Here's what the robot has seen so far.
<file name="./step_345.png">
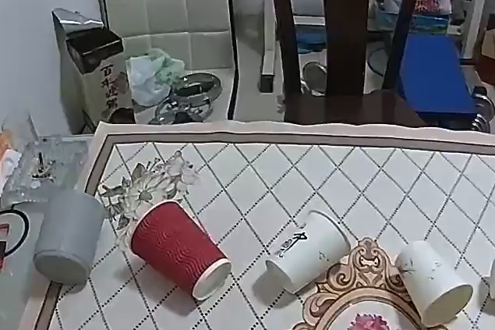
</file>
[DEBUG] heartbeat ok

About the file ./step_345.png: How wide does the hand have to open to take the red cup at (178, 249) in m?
0.075m
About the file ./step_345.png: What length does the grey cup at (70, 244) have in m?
0.128m
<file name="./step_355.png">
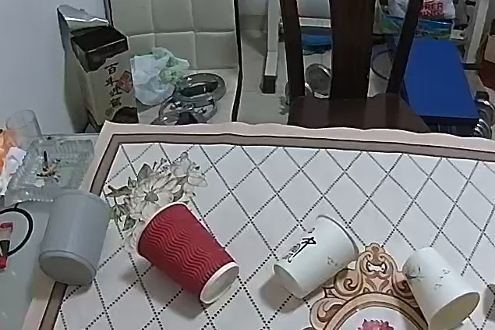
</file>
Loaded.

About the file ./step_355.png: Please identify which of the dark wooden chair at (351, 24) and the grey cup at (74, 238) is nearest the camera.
the grey cup
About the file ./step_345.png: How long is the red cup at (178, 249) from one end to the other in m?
0.125m
